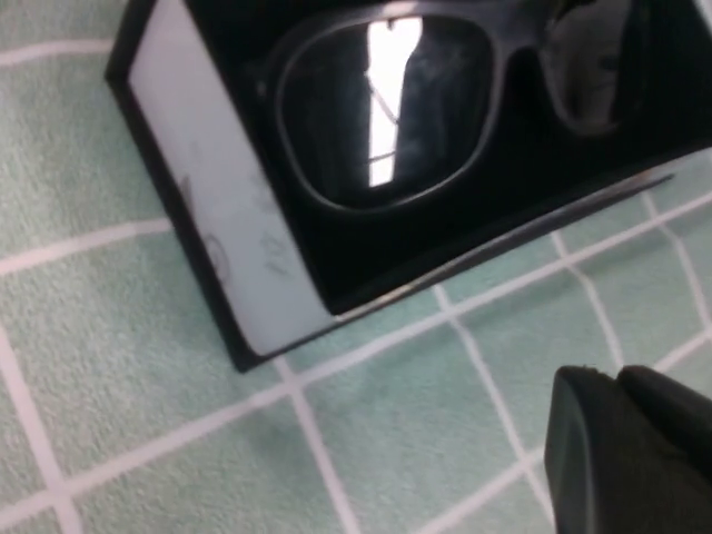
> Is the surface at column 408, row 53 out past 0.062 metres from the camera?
Yes
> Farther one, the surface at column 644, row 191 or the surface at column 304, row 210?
The surface at column 644, row 191
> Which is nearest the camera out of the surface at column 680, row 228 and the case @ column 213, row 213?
The case @ column 213, row 213
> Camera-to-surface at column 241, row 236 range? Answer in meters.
0.120 metres
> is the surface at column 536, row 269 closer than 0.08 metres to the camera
No
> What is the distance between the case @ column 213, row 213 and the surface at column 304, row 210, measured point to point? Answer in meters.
0.024 metres
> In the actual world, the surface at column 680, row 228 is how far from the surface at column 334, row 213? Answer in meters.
0.155 metres
